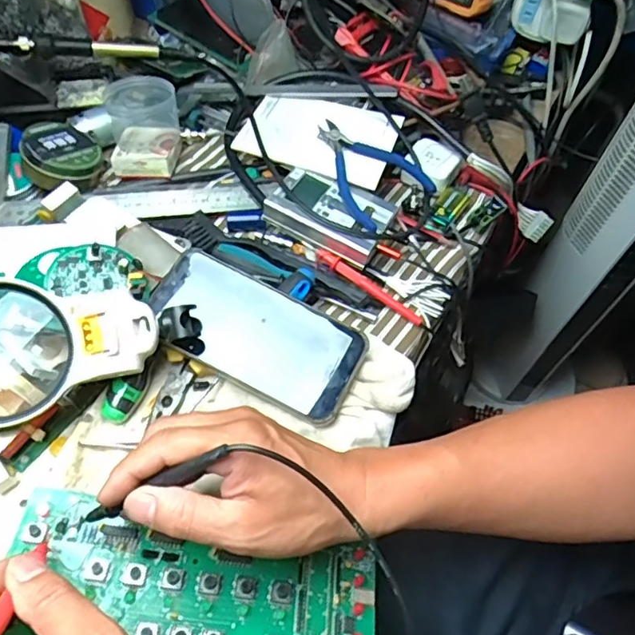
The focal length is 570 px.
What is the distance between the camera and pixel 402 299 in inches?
19.50

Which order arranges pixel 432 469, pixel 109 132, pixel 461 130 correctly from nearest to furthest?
pixel 432 469
pixel 109 132
pixel 461 130

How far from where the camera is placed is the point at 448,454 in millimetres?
341

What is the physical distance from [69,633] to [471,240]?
1.453ft

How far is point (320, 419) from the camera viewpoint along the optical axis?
40.7 cm

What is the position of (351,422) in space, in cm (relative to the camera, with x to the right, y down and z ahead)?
(2.5, 7.8, 41.9)

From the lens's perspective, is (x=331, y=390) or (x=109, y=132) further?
(x=109, y=132)

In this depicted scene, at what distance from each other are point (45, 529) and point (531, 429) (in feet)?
0.973

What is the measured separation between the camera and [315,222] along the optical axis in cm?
48.8

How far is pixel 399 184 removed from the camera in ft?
1.872

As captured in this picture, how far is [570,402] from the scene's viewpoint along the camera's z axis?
35.7 cm

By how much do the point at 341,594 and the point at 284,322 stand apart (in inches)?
7.51

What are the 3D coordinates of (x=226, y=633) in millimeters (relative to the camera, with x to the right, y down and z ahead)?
(-52, 182, 326)

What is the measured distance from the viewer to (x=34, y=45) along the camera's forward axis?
1.778 ft

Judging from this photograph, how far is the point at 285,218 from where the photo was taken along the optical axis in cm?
49.6

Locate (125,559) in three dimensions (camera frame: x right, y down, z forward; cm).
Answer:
(-11.3, 14.3, 33.6)

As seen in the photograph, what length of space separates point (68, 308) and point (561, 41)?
0.558 metres

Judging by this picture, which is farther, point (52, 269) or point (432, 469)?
point (52, 269)

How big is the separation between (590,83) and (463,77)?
19.5 cm

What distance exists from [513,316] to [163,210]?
624mm

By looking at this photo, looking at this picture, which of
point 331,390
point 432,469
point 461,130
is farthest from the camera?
point 461,130

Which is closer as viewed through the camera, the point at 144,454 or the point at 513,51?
the point at 144,454

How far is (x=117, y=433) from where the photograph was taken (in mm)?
418
